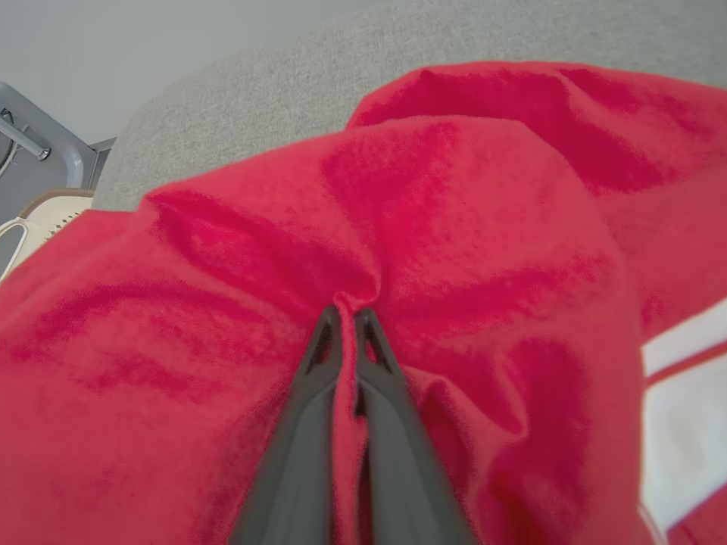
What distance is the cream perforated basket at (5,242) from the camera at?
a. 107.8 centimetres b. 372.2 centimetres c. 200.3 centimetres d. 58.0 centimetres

d

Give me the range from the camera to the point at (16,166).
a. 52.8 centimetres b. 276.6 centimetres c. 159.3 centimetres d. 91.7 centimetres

d

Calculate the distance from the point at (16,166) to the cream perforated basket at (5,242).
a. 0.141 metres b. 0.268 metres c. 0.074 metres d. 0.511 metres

d

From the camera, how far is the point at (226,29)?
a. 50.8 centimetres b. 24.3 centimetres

a

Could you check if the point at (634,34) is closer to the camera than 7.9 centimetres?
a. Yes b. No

b

